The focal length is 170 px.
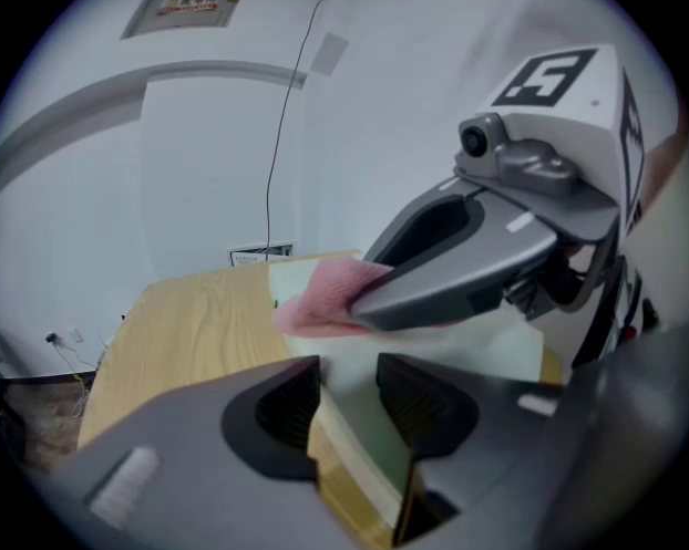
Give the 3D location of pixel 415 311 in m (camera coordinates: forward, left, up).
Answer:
(0.088, -0.040, -0.021)

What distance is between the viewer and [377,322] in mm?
101

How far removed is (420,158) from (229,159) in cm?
66.7

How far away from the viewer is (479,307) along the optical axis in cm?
7.6

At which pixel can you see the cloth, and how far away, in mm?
(321, 297), 102 mm

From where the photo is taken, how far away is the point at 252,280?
12.68 inches

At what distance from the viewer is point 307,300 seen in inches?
3.80

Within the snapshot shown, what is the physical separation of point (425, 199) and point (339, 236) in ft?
1.82

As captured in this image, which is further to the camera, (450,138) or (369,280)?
(450,138)

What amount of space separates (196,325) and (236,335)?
0.237ft

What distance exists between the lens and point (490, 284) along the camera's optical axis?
0.07m

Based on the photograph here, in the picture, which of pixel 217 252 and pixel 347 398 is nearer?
pixel 347 398

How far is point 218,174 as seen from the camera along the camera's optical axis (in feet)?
1.63

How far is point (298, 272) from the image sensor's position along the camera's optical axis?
0.780 ft

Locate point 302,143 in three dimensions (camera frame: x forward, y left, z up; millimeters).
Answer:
(591, 178, 563)

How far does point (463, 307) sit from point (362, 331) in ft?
0.24

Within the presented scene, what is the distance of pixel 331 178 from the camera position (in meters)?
0.62

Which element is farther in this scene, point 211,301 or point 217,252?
point 217,252
